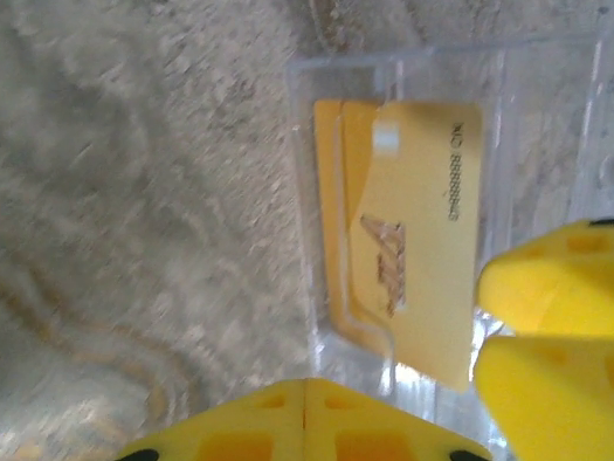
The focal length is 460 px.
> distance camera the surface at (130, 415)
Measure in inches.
Close to 4.4 inches.
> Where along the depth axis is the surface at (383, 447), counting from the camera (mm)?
Roughly 70 millimeters.
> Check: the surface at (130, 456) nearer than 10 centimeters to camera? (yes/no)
yes
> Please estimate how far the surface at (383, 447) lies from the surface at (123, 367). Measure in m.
I'd say 0.067 meters.
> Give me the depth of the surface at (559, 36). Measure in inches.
Looks like 14.9 inches.
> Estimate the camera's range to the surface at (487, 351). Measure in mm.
101 millimeters, roughly.
